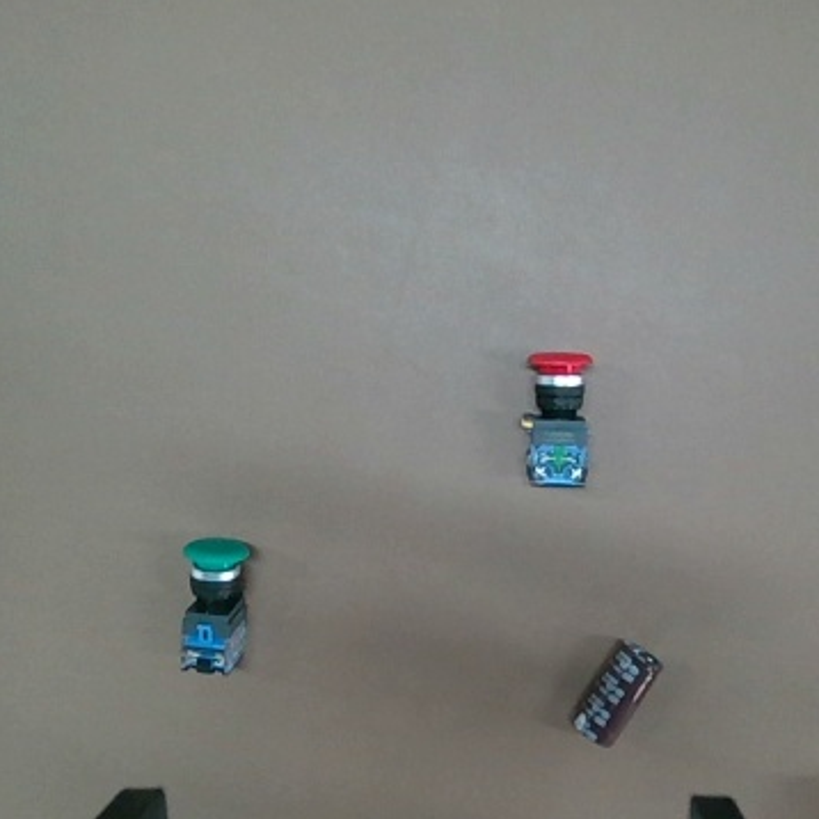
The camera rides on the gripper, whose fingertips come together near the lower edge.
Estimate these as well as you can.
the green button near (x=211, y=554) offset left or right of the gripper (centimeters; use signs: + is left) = +15.5
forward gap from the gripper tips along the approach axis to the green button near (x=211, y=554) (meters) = 0.366
